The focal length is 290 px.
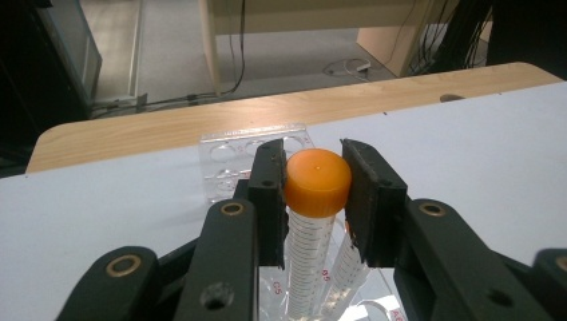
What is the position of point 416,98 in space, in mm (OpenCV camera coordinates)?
(198, -92, 429)

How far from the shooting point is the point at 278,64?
186.4 cm

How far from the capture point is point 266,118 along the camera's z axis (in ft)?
1.22

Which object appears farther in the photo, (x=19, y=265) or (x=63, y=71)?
(x=63, y=71)

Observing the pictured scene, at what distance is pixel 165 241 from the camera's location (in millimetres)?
223

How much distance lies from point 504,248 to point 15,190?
41.5cm

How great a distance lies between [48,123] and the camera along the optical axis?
3.703ft

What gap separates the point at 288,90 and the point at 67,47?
1.01 m

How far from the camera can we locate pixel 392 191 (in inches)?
3.01

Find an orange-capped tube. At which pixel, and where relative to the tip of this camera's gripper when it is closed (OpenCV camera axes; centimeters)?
[317,201], offset (0.1, 1.1, -1.9)

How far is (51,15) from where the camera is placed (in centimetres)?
103.1

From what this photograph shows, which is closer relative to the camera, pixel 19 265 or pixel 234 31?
pixel 19 265

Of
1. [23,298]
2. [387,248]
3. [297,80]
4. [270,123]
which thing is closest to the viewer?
[387,248]

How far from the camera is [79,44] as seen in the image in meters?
1.33

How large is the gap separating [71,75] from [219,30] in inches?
25.03

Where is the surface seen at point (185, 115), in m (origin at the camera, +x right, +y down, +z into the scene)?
(-0.125, -0.057, 0.370)

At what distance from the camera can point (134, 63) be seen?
1.78 meters

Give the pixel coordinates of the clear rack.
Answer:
[230,150]

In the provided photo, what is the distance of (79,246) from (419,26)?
1775mm
